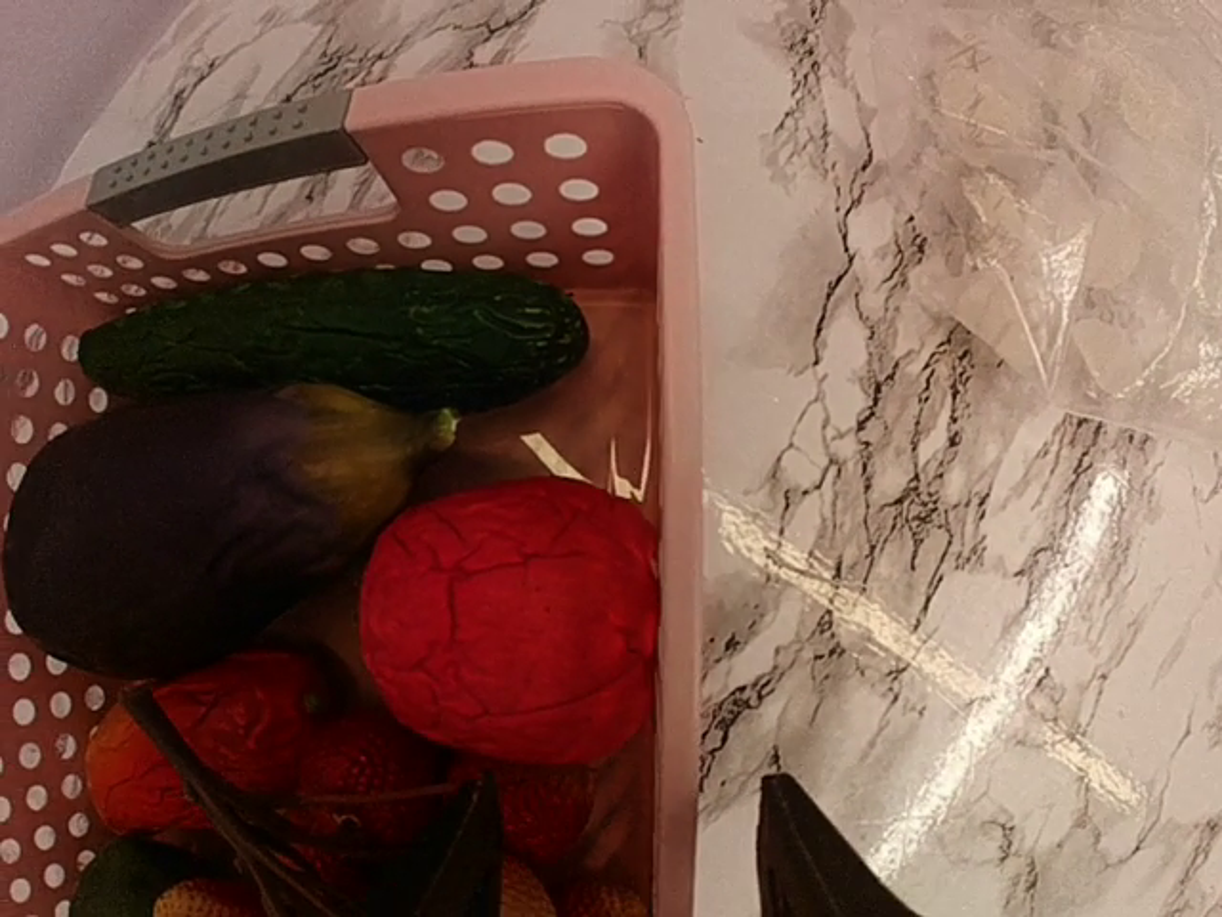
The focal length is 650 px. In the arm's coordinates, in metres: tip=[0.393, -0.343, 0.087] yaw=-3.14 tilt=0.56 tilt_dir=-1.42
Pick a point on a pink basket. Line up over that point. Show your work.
Pink basket: at (673, 383)
Going straight down, the gripper lands at: (643, 751)
Offset right in the picture ≈ 0.008 m
Offset up in the picture ≈ 0.065 m
Picture right, in the arm's axes = (cos(yaw), sin(yaw)) = (cos(-3.14), sin(-3.14)) = (-1.000, -0.002)
Picture up, in the arm's axes = (-sin(yaw), cos(yaw)) = (0.002, -1.000)
Move = offset right × picture right + offset up × picture up = 0.008 × (-1.000, -0.002) + 0.065 × (0.002, -1.000) = (-0.008, -0.065) m
Target = tip + move = (0.393, -0.343) + (-0.008, -0.065) = (0.385, -0.408) m
Distance to move = √((-0.008)² + (-0.065)²) = 0.065 m
Lined up to begin with (within 0.02 m)? 0.065 ≥ 0.02, so no
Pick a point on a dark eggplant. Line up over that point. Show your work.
Dark eggplant: at (193, 526)
Going straight down, the gripper lands at: (643, 751)
Offset right in the picture ≈ -0.094 m
Offset up in the picture ≈ 0.046 m
Picture right, in the arm's axes = (cos(yaw), sin(yaw)) = (cos(-3.14), sin(-3.14)) = (-1.000, -0.002)
Picture up, in the arm's axes = (-sin(yaw), cos(yaw)) = (0.002, -1.000)
Move = offset right × picture right + offset up × picture up = -0.094 × (-1.000, -0.002) + 0.046 × (0.002, -1.000) = (0.094, -0.046) m
Target = tip + move = (0.393, -0.343) + (0.094, -0.046) = (0.487, -0.389) m
Distance to move = √(0.094² + (-0.046)²) = 0.105 m
Lined up to begin with (within 0.02 m)? 0.105 ≥ 0.02, so no
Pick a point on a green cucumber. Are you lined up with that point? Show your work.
Green cucumber: at (346, 335)
Going straight down, the gripper lands at: (643, 751)
Offset right in the picture ≈ -0.070 m
Offset up in the picture ≈ 0.093 m
Picture right, in the arm's axes = (cos(yaw), sin(yaw)) = (cos(-3.14), sin(-3.14)) = (-1.000, -0.002)
Picture up, in the arm's axes = (-sin(yaw), cos(yaw)) = (0.002, -1.000)
Move = offset right × picture right + offset up × picture up = -0.070 × (-1.000, -0.002) + 0.093 × (0.002, -1.000) = (0.070, -0.093) m
Target = tip + move = (0.393, -0.343) + (0.070, -0.093) = (0.463, -0.436) m
Distance to move = √(0.070² + (-0.093)²) = 0.116 m
Lined up (within 0.02 m)? 0.116 ≥ 0.02, so no
